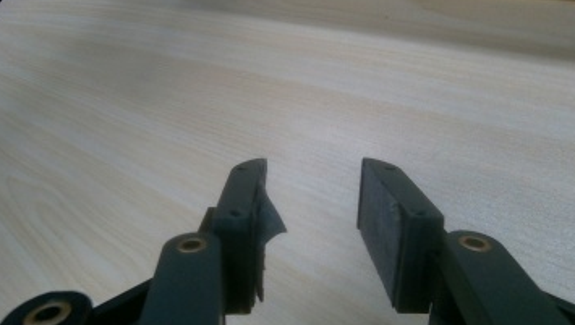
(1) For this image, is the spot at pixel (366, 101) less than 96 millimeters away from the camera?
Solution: nope
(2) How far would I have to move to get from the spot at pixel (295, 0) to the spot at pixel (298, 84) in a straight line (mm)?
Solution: About 61 millimeters.
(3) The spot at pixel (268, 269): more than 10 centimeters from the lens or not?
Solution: yep
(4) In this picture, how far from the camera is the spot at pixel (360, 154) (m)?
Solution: It's about 0.154 meters away.
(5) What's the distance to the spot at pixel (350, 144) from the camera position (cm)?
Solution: I'd estimate 15.7 centimeters.
